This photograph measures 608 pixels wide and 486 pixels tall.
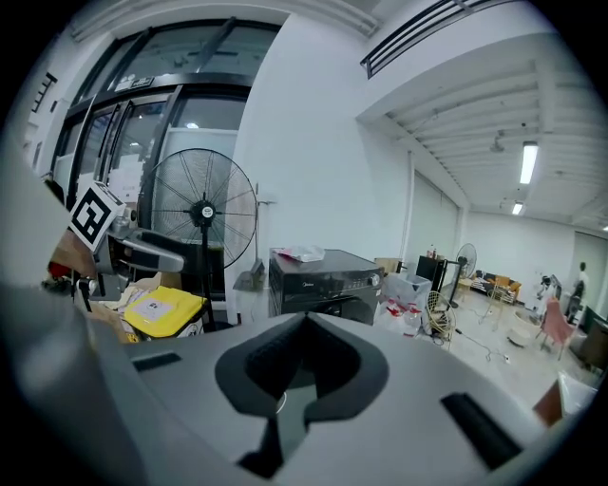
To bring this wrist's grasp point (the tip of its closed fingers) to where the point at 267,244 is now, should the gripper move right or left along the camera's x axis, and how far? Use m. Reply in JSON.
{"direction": "left", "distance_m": 0.356}

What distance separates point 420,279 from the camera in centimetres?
171.8

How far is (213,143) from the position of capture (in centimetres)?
122.6

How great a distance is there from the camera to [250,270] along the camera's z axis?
122.5 cm

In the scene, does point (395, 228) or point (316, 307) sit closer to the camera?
point (316, 307)

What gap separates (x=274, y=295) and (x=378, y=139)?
2190 mm

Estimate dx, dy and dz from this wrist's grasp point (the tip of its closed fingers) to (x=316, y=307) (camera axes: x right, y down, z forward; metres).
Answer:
(0.051, 0.252, 0.522)

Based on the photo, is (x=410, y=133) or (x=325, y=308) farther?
(x=410, y=133)

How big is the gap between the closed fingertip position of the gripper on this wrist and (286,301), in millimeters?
525

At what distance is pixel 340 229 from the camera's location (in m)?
1.534

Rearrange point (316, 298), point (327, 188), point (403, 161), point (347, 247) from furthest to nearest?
point (403, 161) > point (347, 247) > point (327, 188) > point (316, 298)

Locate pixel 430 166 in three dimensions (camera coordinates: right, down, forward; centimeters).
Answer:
(242.0, -146.8, 210.1)

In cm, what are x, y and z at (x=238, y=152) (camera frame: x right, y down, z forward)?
(-59.0, -76.9, 105.4)

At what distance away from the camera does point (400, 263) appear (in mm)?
1894

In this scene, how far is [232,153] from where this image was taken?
131.5 cm

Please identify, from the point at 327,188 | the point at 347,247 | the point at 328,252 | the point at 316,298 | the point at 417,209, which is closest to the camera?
the point at 316,298

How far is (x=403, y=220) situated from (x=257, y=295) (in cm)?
218.9

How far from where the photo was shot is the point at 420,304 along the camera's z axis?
152.4 cm

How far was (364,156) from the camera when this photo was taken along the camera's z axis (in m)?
1.520

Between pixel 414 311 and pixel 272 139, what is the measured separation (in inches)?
88.10

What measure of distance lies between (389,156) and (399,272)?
1.698 m

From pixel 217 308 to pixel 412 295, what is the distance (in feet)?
7.496

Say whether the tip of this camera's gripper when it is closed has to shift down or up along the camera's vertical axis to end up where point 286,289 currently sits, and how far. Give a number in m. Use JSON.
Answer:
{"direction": "down", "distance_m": 0.146}

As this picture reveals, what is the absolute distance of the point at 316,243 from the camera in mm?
1453

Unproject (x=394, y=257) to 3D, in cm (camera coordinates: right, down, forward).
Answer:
(133.0, 25.1, 198.4)

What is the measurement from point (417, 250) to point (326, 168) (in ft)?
8.109

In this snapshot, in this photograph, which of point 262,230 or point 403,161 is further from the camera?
point 403,161
